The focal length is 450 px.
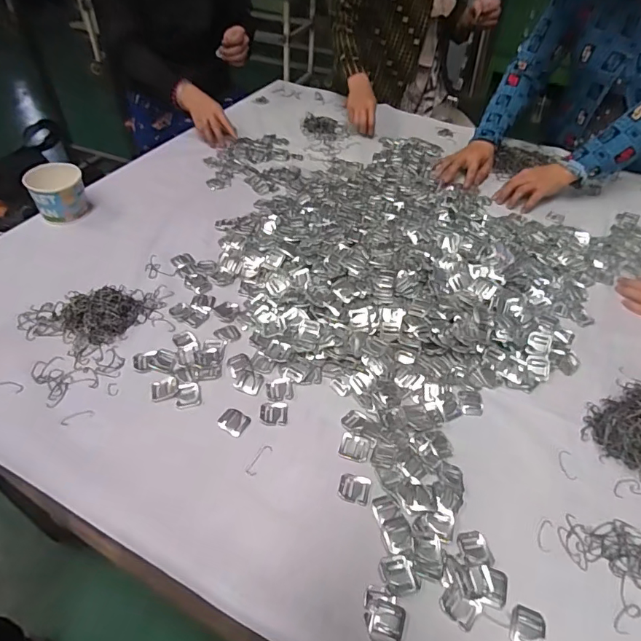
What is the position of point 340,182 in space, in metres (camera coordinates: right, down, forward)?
(0.043, -0.293, 0.958)

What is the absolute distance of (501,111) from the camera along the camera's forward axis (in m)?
1.024

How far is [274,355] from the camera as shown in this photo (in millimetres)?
626

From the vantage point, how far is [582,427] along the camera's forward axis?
1.922 feet

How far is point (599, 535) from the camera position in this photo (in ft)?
1.615

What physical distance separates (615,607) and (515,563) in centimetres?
9.8

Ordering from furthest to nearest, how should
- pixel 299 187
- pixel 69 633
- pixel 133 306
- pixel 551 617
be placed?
pixel 69 633
pixel 299 187
pixel 133 306
pixel 551 617

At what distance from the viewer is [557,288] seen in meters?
0.755

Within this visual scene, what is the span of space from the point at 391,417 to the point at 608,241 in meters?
0.620

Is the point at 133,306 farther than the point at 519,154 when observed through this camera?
No

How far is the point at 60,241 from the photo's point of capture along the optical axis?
2.536 ft

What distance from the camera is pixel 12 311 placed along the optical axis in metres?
0.666

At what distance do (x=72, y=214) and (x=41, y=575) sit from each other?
34.41 inches

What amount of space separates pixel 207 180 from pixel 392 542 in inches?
30.35

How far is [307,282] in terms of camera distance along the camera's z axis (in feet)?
2.303

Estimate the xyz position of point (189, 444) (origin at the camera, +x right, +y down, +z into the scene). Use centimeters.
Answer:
(-15.7, 14.9, 54.1)

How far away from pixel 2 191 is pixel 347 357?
1.068m

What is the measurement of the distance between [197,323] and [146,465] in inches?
8.82

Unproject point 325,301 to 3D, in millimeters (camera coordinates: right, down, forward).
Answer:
(7, -28, 656)

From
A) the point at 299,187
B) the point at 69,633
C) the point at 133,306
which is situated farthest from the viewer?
the point at 69,633

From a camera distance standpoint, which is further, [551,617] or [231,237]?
[231,237]

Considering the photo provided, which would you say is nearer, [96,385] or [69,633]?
[96,385]

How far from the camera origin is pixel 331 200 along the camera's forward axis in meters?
0.870
